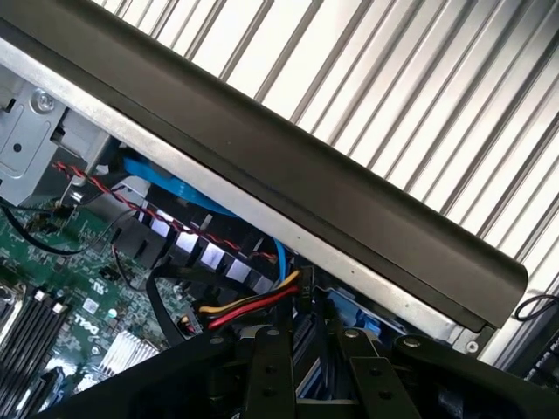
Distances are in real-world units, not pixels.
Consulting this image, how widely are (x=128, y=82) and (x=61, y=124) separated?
0.12m

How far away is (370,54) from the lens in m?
0.32

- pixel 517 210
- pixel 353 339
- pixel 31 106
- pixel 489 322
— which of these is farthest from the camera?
pixel 517 210

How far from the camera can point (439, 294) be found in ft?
0.49

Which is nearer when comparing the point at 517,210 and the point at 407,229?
the point at 407,229

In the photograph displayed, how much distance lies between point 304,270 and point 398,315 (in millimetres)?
47

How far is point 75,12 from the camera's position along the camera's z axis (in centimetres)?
15.9

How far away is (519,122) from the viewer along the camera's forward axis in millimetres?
311

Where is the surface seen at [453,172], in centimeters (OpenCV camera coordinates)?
(16.3, -3.8, 32.0)

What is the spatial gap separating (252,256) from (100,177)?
101 mm

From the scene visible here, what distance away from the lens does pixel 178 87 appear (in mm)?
155

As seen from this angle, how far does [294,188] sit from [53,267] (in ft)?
0.95

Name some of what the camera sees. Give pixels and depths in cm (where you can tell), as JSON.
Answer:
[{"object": "disk", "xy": [308, 337], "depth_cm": 17.4}, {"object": "blue cable", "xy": [174, 188]}]

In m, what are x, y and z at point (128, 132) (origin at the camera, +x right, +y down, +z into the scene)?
(-0.070, -0.038, 0.159)

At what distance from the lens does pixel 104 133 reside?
0.17 m

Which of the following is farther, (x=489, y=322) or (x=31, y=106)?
(x=31, y=106)

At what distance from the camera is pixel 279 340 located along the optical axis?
4.06 inches

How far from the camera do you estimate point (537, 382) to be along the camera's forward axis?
28.7 centimetres
